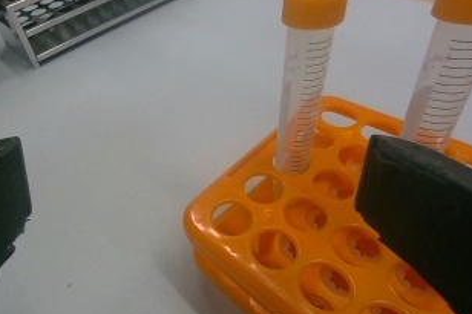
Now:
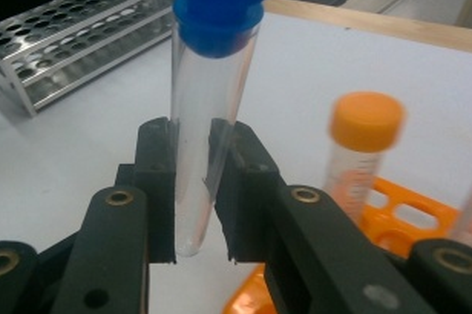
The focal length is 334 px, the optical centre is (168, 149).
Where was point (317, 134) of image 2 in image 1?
hidden
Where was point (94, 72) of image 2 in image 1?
[96, 29]
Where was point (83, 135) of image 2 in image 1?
[82, 83]
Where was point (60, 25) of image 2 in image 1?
out of view
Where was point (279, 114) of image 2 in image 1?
[272, 65]
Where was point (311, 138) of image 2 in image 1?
hidden
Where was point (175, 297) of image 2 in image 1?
[153, 216]
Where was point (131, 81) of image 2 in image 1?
[131, 38]
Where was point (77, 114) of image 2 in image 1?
[78, 65]
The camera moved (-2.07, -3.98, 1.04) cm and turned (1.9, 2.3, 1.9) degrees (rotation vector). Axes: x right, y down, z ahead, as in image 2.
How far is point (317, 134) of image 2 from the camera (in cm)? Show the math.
Match in image 1: hidden, so can't triangulate
Depth ≈ 28.5 cm
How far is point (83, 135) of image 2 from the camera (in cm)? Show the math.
Match in image 1: (82, 83)
Lens distortion: small
Without the rotation = (82, 83) rotated by (-1.9, -2.3, -1.9) degrees = (66, 97)
Disparity in y = 97 - 135 = -38 px
Pixels from centre = 97 - 149 = -52 px
Depth = (focal length · move down - pixels from centre · move ahead) / disparity = (334 · (-3.98) - (-52) · 1.04) / (-38) = (-1329.32 - (-54.08)) / (-38) = -1275.24 / (-38) = 33.6 cm
